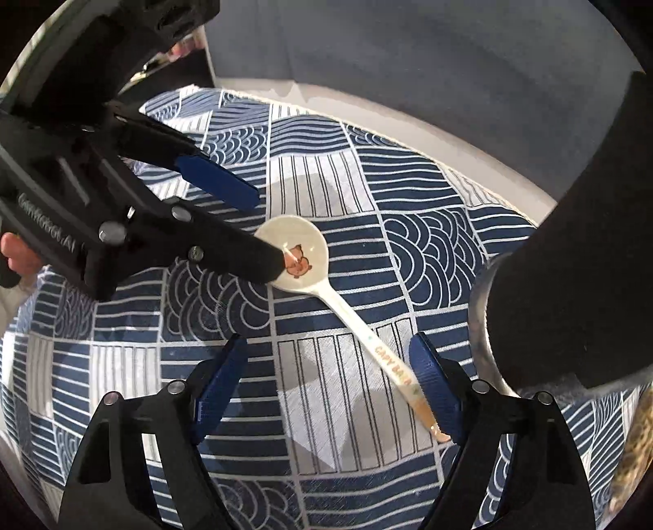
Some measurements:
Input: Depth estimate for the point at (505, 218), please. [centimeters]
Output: 16.4cm
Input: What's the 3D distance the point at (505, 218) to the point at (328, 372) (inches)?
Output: 7.1in
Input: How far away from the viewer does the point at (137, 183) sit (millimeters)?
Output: 62mm
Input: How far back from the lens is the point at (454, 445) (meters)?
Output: 0.095m
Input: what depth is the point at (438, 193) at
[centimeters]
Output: 17.5cm
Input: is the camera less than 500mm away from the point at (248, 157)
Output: yes
